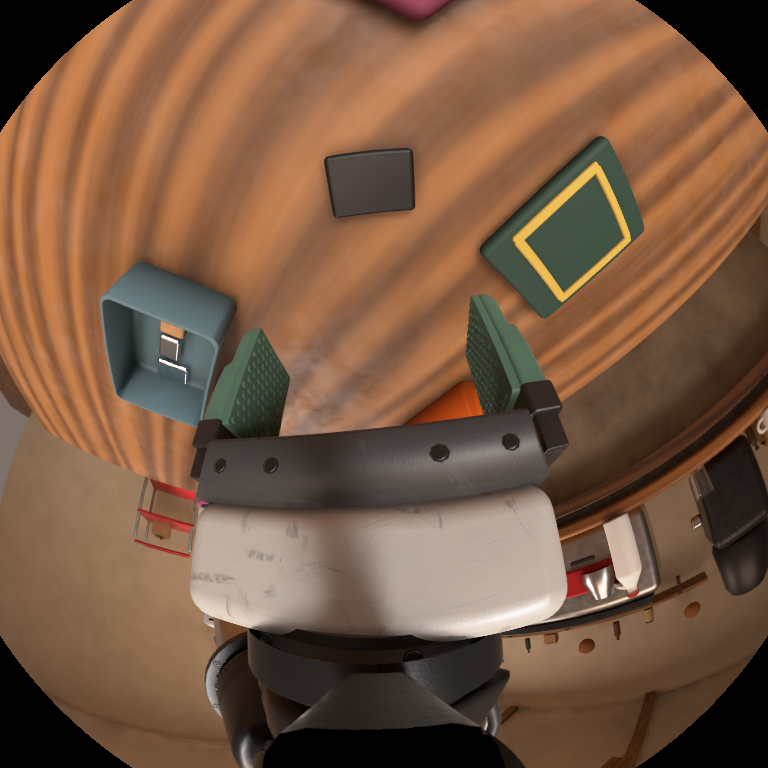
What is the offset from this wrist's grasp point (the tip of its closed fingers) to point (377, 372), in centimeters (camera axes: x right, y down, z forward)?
(0.1, 1.0, 13.6)

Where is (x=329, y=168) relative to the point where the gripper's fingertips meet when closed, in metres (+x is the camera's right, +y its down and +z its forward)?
(-0.022, -0.097, -0.012)

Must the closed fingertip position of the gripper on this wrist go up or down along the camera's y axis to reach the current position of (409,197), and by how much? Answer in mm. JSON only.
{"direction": "up", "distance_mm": 88}

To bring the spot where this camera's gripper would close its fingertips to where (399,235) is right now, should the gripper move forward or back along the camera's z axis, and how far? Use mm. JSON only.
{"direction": "forward", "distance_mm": 33}

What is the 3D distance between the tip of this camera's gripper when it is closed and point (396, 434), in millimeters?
71

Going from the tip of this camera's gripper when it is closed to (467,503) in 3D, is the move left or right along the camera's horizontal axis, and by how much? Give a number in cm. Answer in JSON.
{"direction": "right", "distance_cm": 2.6}

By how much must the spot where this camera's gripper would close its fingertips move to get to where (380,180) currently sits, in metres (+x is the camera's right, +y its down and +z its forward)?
(0.005, -0.094, -0.003)

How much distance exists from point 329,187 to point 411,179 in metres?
0.047

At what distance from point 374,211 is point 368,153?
0.037 m

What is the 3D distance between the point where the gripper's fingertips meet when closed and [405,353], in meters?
0.122

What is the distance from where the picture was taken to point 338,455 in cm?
6.6

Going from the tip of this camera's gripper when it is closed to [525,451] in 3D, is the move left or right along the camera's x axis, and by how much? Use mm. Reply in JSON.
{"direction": "right", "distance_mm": 41}

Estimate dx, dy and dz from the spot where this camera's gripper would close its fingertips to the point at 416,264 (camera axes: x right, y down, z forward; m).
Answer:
(0.030, -0.063, 0.051)

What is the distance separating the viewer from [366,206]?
13.9 centimetres

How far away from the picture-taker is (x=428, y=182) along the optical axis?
13.5 centimetres

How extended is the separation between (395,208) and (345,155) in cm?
4.4

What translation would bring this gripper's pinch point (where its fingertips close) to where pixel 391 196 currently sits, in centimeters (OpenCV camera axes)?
(1.2, -8.8, 0.5)

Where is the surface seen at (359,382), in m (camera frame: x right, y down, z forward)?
(-0.024, -0.001, 0.274)

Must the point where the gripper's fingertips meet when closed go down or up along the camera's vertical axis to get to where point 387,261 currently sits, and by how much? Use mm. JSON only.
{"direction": "up", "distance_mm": 63}

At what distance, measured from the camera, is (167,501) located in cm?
241.8
